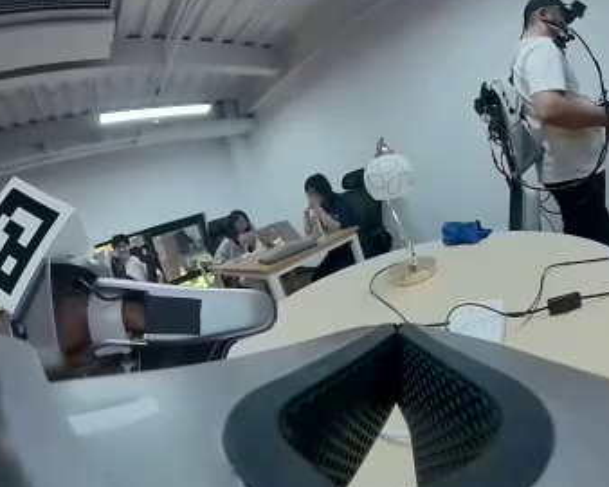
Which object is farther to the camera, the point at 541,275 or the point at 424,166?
the point at 424,166

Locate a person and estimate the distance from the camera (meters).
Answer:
[561,118], 0.525 meters

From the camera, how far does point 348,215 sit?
1.933 meters

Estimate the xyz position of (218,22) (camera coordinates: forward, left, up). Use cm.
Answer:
(204.0, 90.6, 185.8)

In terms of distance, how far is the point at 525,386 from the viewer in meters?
0.053

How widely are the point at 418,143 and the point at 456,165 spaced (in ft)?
1.114

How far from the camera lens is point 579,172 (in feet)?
1.991

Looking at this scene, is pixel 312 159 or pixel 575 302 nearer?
pixel 575 302

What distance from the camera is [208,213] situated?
3797 mm

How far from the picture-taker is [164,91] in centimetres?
289.9

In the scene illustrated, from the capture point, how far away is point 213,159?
12.441 feet

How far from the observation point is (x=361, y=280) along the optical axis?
82.2 centimetres

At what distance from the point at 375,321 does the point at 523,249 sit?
428 millimetres

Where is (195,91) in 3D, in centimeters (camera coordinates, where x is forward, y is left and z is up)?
(310.8, 142.7, 175.1)

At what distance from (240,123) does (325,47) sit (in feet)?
5.419

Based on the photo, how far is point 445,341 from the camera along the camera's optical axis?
8.7cm

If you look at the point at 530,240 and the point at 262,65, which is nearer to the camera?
the point at 530,240

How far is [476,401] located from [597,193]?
1175 millimetres
